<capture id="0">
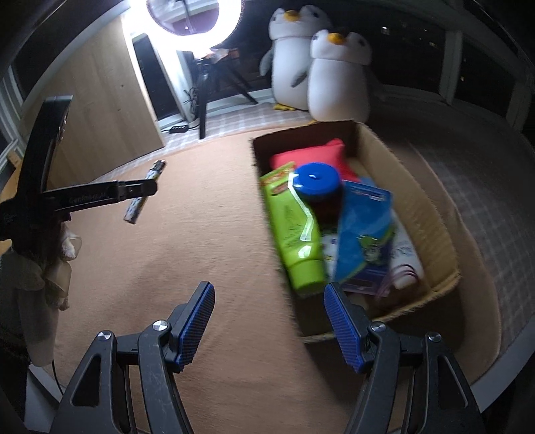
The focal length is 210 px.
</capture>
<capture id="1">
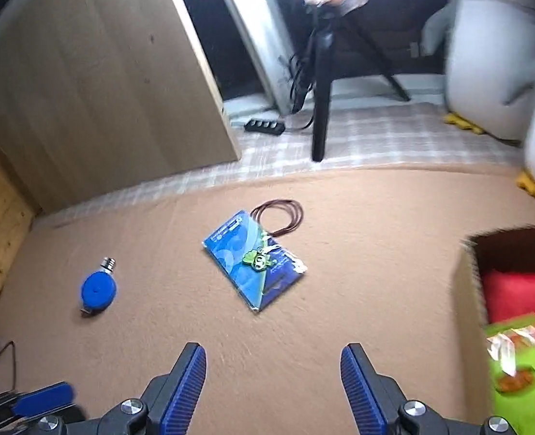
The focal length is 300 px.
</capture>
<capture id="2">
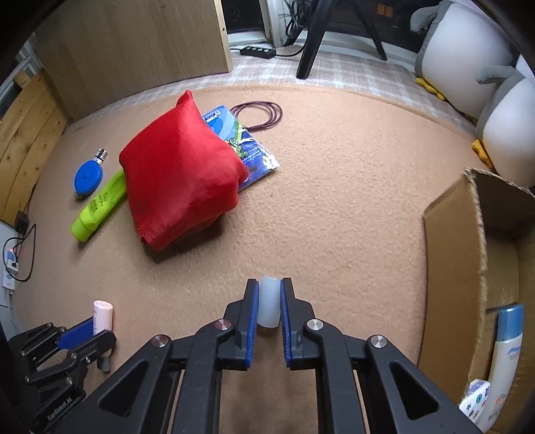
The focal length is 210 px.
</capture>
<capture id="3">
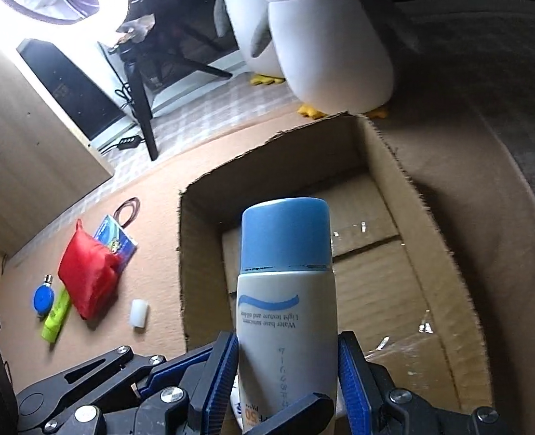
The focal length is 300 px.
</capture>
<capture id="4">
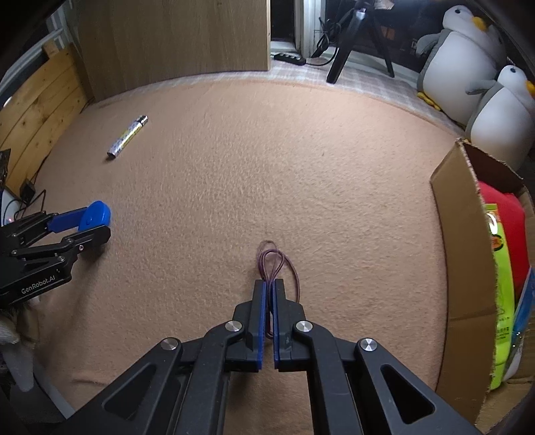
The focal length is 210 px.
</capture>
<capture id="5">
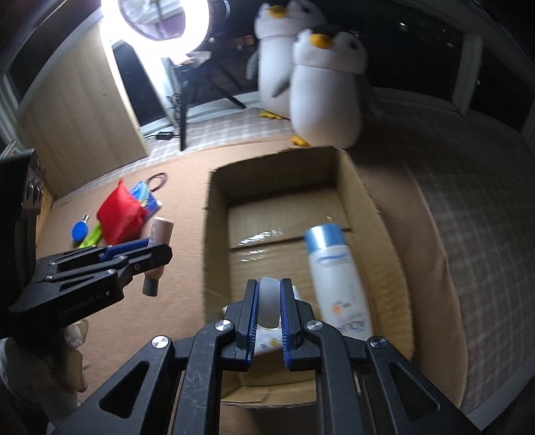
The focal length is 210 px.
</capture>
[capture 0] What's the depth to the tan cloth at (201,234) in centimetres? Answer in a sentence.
From where the picture was taken, the tan cloth at (201,234) is about 27.2 centimetres away.
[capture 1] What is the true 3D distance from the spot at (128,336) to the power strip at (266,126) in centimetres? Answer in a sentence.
Measured in 3D, the distance from the spot at (128,336) to the power strip at (266,126) is 33.8 centimetres.
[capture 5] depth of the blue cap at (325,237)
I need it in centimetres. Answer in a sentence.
The distance from the camera to the blue cap at (325,237) comes out to 21.1 centimetres.
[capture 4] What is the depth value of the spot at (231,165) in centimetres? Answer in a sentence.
The spot at (231,165) sits 18.9 centimetres from the camera.
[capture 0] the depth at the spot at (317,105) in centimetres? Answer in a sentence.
From where the picture was taken, the spot at (317,105) is about 31.1 centimetres away.
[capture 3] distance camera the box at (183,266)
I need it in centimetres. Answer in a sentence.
The scene depth at the box at (183,266) is 21.8 centimetres.
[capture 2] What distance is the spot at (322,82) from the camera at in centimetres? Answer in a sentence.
Along the camera's viewing axis, the spot at (322,82) is 20.3 centimetres out.
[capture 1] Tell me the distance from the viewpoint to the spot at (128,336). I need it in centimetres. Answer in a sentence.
Looking through the camera, the spot at (128,336) is about 28.0 centimetres away.
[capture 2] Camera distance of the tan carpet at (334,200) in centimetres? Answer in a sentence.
The tan carpet at (334,200) has a depth from the camera of 14.8 centimetres.
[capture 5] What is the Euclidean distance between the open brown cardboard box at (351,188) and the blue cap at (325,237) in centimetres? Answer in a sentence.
The Euclidean distance from the open brown cardboard box at (351,188) to the blue cap at (325,237) measures 6.9 centimetres.
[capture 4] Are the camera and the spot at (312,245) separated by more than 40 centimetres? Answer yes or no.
No
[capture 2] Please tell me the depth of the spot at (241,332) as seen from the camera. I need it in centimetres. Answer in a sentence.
From where the picture was taken, the spot at (241,332) is about 7.2 centimetres away.
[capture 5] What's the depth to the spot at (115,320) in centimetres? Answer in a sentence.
Seen from the camera, the spot at (115,320) lies at a depth of 23.2 centimetres.
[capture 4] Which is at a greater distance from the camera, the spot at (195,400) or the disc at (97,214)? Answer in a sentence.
When the spot at (195,400) and the disc at (97,214) are compared by camera distance, the farther is the disc at (97,214).
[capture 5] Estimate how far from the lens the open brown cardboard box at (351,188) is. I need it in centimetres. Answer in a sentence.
Measured from the camera, the open brown cardboard box at (351,188) is 22.4 centimetres away.
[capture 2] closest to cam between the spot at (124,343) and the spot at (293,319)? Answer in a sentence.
Between the spot at (124,343) and the spot at (293,319), the lens is nearest to the spot at (293,319).
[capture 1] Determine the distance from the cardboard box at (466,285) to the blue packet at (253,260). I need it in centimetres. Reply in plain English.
Straight-line distance, the cardboard box at (466,285) to the blue packet at (253,260): 18.6 centimetres.
